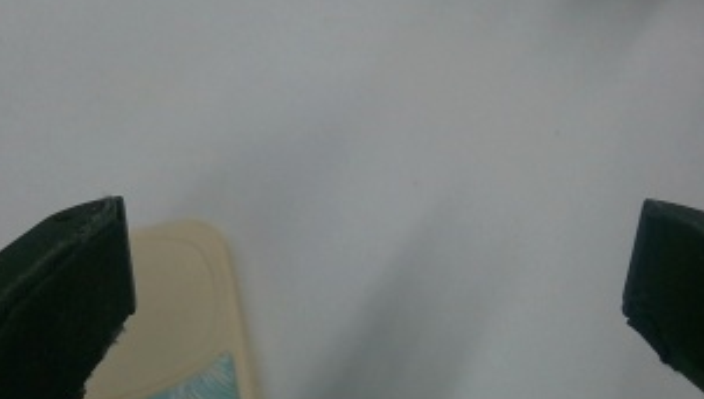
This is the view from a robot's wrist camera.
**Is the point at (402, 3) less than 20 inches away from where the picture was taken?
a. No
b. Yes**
b. Yes

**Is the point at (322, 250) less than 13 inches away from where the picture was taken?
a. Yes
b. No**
a. Yes

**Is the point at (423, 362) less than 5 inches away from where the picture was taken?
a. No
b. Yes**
a. No

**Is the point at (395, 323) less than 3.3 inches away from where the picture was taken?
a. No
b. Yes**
a. No

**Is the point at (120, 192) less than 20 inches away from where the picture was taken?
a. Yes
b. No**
a. Yes

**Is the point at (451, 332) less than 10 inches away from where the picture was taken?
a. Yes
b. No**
a. Yes

